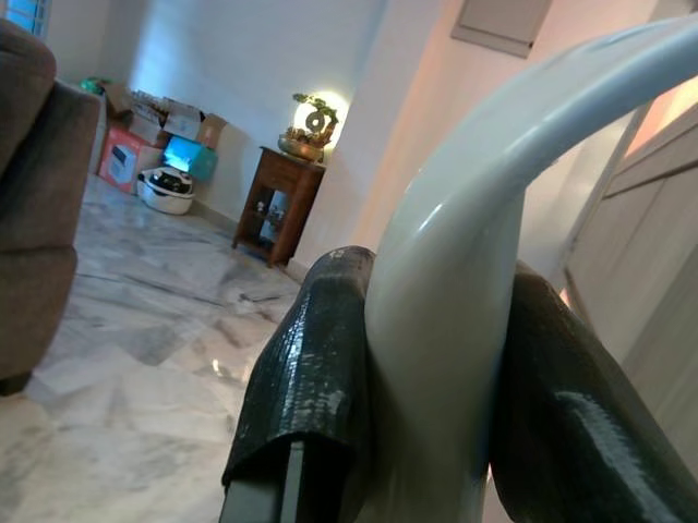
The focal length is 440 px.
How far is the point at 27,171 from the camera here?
34.80 inches

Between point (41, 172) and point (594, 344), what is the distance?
1.08 metres

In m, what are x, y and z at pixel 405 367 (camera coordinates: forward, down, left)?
(0.061, 0.016, -0.007)

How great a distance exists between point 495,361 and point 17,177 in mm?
1078

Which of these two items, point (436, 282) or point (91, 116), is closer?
point (436, 282)

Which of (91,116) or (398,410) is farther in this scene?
(91,116)

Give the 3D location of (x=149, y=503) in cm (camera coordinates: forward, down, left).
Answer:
(96.1, 54.9, 44.2)

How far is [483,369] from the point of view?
62 mm

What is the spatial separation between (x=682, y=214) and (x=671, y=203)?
10.1 cm

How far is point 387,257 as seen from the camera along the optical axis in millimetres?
62

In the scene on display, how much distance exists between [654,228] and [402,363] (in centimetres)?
102.9

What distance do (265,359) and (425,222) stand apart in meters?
0.03

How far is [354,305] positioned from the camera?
66 millimetres

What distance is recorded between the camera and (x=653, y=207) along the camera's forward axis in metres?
0.96

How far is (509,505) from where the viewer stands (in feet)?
0.21

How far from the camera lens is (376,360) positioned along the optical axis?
0.203 ft

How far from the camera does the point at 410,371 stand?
61mm

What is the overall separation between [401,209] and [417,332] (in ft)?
0.06

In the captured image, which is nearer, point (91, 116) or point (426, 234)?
point (426, 234)

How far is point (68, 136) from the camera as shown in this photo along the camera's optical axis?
0.92 meters

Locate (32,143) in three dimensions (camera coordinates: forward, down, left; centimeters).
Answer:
(88.2, -22.1, 64.0)
